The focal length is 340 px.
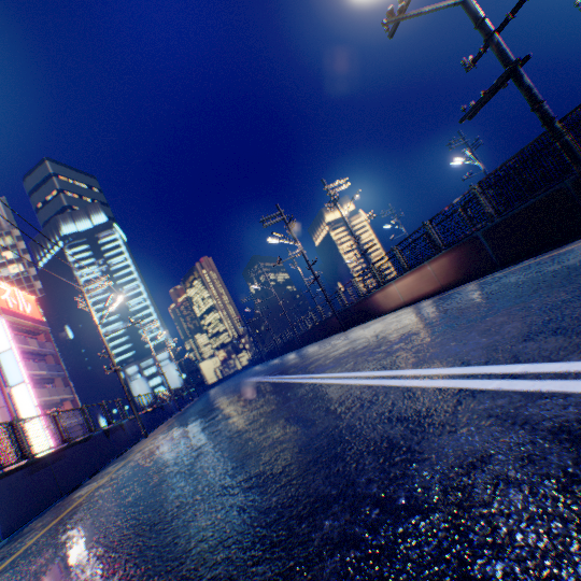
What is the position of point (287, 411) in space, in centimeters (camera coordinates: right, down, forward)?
(-5, 196, 548)

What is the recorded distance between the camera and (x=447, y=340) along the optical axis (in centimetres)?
480

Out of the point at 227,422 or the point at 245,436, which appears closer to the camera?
the point at 245,436

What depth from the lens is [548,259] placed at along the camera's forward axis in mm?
7670

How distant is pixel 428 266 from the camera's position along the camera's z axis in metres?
13.6

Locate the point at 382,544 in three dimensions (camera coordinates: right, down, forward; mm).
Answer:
(393, 1098, 1472)

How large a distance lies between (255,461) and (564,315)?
11.0 feet

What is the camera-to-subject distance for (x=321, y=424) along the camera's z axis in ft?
12.4

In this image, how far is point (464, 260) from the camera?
11.9 meters

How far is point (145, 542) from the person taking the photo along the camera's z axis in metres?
2.85

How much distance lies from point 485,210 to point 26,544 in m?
13.0

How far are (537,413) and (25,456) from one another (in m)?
11.7

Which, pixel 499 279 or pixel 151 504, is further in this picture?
pixel 499 279

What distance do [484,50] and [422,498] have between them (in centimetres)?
1011

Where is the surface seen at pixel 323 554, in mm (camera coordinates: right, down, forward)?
(152, 1244, 1594)

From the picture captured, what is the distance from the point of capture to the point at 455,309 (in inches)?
288

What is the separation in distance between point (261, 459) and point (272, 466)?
16.4 inches

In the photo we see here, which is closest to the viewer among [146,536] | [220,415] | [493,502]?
[493,502]

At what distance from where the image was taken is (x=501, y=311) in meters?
4.88

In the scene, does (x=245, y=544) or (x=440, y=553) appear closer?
(x=440, y=553)

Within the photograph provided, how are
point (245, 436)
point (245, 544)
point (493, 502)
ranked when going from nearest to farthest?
point (493, 502)
point (245, 544)
point (245, 436)

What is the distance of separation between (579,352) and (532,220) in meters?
8.49

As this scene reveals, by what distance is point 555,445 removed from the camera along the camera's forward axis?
62.0 inches
